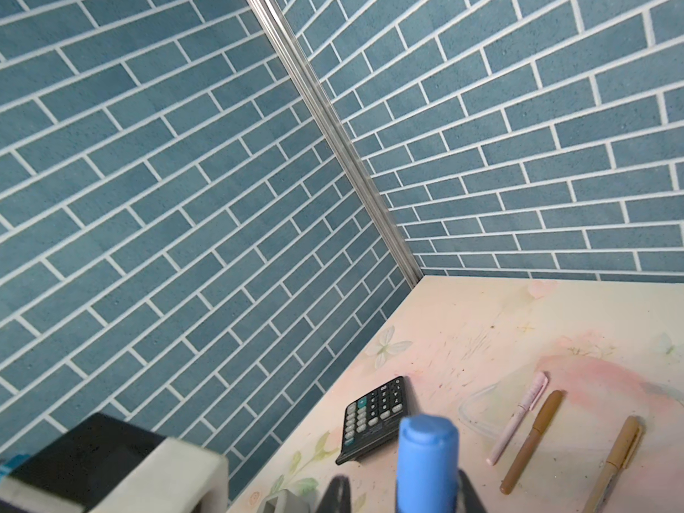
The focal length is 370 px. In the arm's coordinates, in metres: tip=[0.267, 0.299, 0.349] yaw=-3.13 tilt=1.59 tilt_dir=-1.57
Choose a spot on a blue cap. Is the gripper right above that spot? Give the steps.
Blue cap: pixel (426, 489)
Going straight down, the gripper lands: below the picture
Gap right in the picture ≈ 0.015 m
Gap up in the picture ≈ -0.013 m (measured parallel to the ground, though from here the point appears above the landing spot)
Picture right, in the arm's axes = (cos(yaw), sin(yaw)) = (cos(-3.13), sin(-3.13)) = (-1.000, -0.012)
Picture up, in the arm's axes = (-sin(yaw), cos(yaw)) = (0.012, -1.000)
Move = gap right × picture right + gap up × picture up = 0.015 × (-1.000, -0.012) + (-0.013) × (0.012, -1.000) = (-0.015, 0.013) m
New position = tip + move = (0.267, 0.299) + (-0.015, 0.013) = (0.252, 0.312) m
Distance to move = √((-0.015)² + 0.013²) = 0.01985 m
Lined up (within 0.02 m)? 0.01985 < 0.02, so yes
